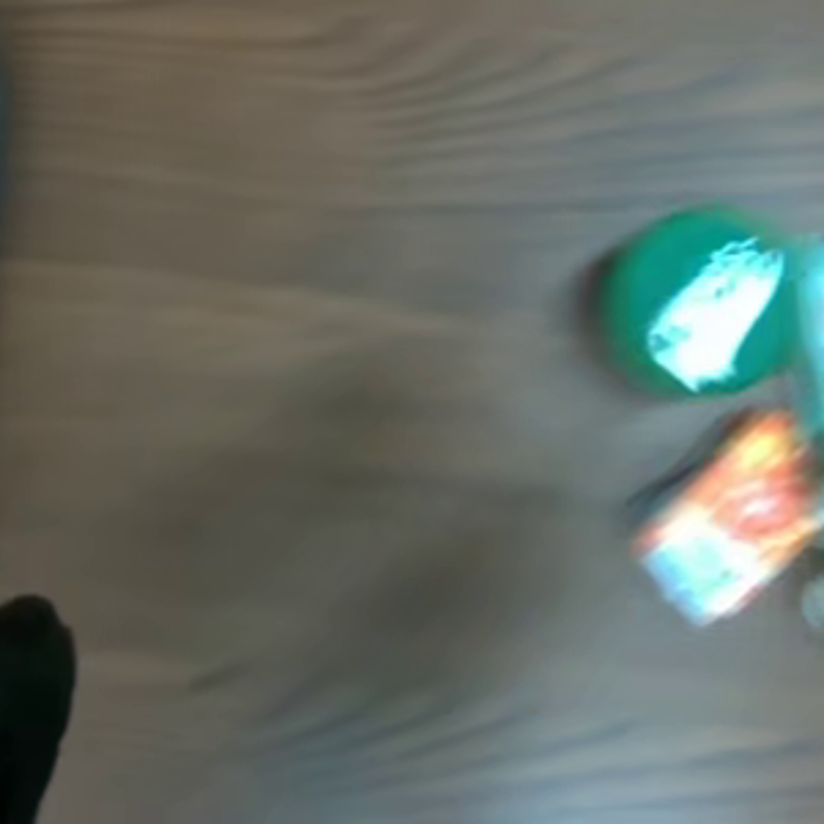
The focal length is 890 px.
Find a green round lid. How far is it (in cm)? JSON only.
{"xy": [699, 280], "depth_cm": 29.9}
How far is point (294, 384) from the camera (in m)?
0.38
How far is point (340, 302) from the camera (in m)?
0.39
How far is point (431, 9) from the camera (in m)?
0.39
